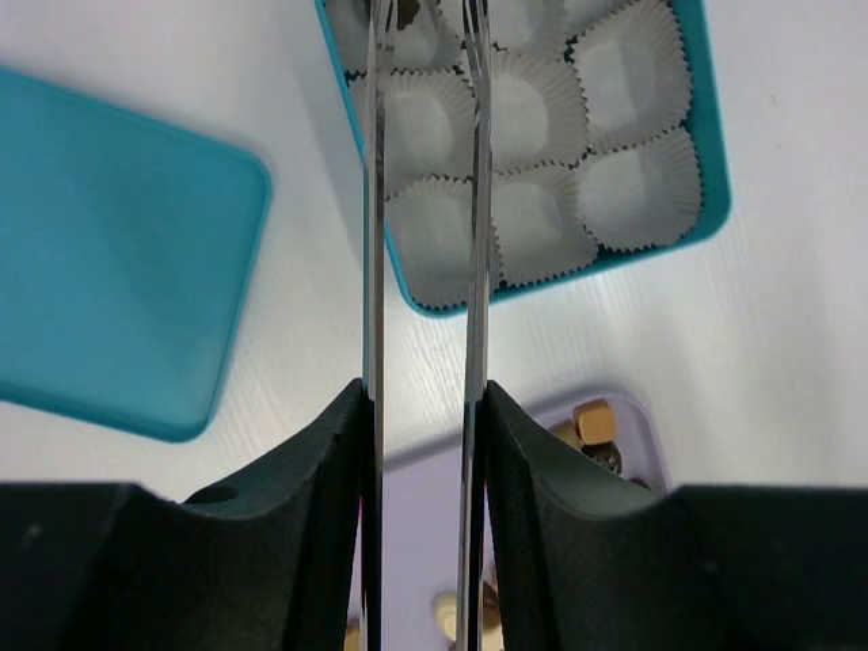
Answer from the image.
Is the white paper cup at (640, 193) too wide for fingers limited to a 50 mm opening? Yes.
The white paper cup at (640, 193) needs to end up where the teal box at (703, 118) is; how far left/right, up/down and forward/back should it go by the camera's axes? 16 mm right, 29 mm up, 45 mm back.
